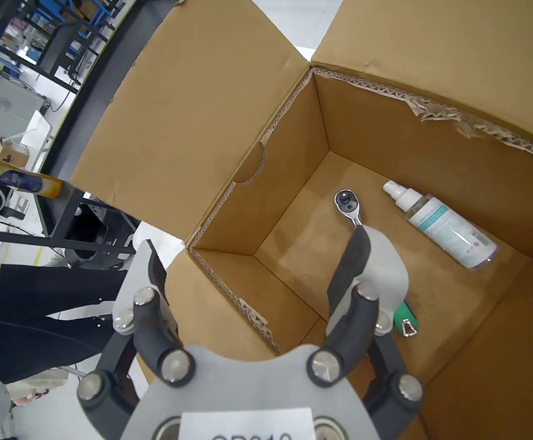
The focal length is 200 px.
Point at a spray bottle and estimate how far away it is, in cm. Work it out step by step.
Pixel: (441, 223)
Opposite edges: (427, 235), (449, 208)
Size in the image = √((449 - 427)² + (235 - 208)²) = 35 px
Real size ≈ 3.9 cm
Distance = focal length · real size / size in the image = 200 · 3.9 / 35 = 22.3 cm
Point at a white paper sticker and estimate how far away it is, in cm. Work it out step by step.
Pixel: (276, 423)
Opposite edges: (180, 423), (313, 423)
Size in the image = 313 - 180 = 133 px
Real size ≈ 3.2 cm
Distance = focal length · real size / size in the image = 200 · 3.2 / 133 = 4.8 cm
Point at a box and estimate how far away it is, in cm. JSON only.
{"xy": [419, 93], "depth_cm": 14.8}
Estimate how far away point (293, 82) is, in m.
0.204
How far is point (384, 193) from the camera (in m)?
0.278
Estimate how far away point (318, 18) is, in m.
1.184
